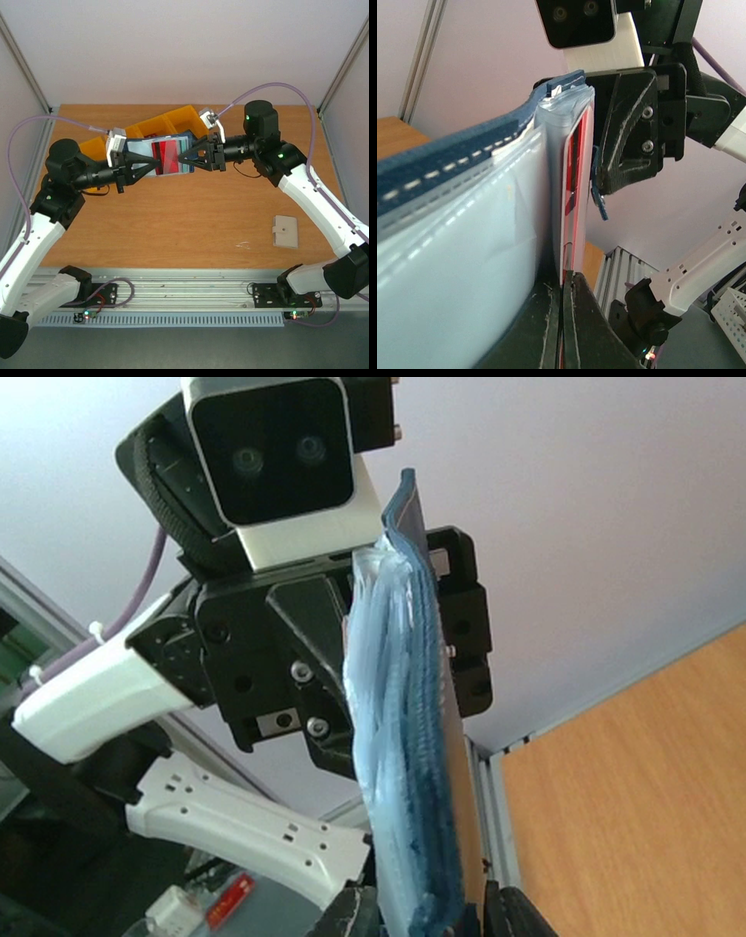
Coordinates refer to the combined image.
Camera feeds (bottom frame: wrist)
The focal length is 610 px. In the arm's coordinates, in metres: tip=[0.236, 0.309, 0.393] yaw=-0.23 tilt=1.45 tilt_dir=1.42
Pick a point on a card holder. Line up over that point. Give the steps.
Card holder: at (409, 755)
Spot straight below the gripper: (429, 918)
Offset right in the image: about 0.016 m, after correcting for the viewing angle (in raw pixels, the point is left of the landing spot)
Offset up in the image: about -0.002 m
Image right, in the arm's axes = (cos(yaw), sin(yaw)) = (cos(-0.23), sin(-0.23)) = (0.974, -0.228)
Image up, in the arm's axes = (-sin(yaw), cos(yaw)) = (0.228, 0.974)
Move = offset right * image right + offset up * image up = 0.016 * (0.974, -0.228) + (-0.002) * (0.228, 0.974) = (0.015, -0.006) m
Target = tip + move = (0.236, 0.309) + (0.015, -0.006) = (0.251, 0.303) m
Length of the move = sqrt(0.015^2 + (-0.006)^2) = 0.016 m
Lined up before the move (within 0.02 m)? 0.016 < 0.02, so yes
